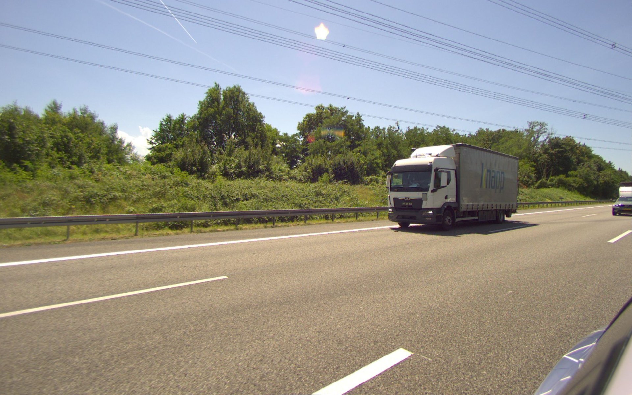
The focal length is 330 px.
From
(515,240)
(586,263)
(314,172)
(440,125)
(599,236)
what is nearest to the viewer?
(586,263)

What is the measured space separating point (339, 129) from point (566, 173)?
61806mm

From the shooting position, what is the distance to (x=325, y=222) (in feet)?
55.4

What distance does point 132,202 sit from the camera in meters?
14.9

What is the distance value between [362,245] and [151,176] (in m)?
12.6

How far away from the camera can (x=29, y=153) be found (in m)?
17.2

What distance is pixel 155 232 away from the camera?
12.0 meters

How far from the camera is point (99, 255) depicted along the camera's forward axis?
7651 mm

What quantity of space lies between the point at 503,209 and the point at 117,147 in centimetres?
4253

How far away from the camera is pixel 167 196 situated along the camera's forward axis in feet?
53.0

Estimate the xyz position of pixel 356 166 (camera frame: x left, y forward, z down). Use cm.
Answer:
(-456, 3328, -263)

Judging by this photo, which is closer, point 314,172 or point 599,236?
point 599,236

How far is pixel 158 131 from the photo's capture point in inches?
1839

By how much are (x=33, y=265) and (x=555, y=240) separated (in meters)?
13.9

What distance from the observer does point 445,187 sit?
1363cm

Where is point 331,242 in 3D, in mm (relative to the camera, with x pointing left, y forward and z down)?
(-592, 9980, 1427)

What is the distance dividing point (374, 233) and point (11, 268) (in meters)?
10.1

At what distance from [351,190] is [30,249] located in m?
19.6

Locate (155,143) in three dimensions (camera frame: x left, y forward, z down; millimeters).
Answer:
(22431, 46857, -6929)

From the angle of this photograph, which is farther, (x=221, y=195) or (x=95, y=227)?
(x=221, y=195)

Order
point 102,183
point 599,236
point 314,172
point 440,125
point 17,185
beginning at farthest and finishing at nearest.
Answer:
point 440,125 → point 314,172 → point 102,183 → point 17,185 → point 599,236

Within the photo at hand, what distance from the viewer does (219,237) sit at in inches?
425

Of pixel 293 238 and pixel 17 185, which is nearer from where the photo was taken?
pixel 293 238
